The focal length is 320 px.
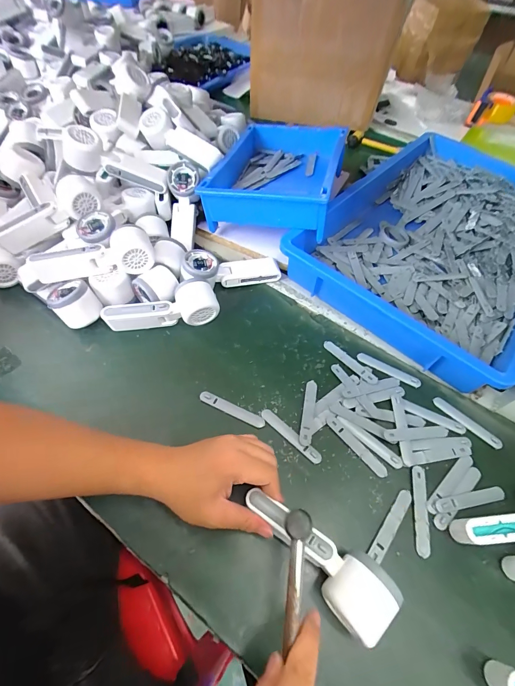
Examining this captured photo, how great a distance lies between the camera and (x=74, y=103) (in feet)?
2.14

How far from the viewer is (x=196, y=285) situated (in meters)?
0.49

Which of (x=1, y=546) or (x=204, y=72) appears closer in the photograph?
(x=1, y=546)

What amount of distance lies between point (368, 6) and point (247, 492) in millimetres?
1002

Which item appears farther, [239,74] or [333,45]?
[239,74]

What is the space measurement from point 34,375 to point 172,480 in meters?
0.28

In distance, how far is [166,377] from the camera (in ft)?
1.53

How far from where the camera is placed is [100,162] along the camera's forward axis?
555 mm

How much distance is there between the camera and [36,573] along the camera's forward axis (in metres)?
0.37

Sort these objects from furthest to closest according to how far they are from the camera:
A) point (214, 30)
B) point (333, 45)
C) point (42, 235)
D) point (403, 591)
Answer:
point (214, 30), point (333, 45), point (42, 235), point (403, 591)

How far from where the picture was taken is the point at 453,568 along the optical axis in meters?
0.35

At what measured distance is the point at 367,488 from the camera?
1.284 feet

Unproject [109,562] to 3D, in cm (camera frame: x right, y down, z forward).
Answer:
(-20.3, 30.2, 43.9)

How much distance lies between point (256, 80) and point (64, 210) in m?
0.69

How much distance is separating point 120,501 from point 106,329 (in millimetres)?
257

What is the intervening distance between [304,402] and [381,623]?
238 mm

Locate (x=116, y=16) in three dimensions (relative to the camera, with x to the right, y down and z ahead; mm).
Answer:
(-458, -1059, 1036)

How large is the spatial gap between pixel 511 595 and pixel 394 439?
0.610ft

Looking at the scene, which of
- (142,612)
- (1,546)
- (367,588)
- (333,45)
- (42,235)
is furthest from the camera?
(333,45)

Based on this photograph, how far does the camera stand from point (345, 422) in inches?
16.99

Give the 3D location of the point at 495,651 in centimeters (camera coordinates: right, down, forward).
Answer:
(23.3, 30.2, 31.3)

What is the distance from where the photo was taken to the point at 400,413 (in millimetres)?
440

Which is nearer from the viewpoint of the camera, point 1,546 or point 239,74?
point 1,546
